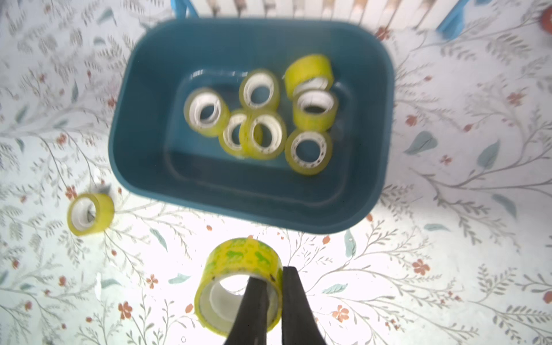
(1) Does the storage box at [125, 149] fit in 30cm of space side to side? Return a boolean.
Solution: true
(2) How far back from the lens is the storage box at [125, 149]?
Solution: I'd estimate 19.1cm.
(3) Length of the storage box at [125, 149]?
Solution: Roughly 24.6cm at its longest.
(4) depth of the tabletop at [418, 269]
Solution: About 19.0cm.
(5) What distance is there between the storage box at [125, 149] and the tabletop at [418, 269]?
Solution: roughly 31.0cm
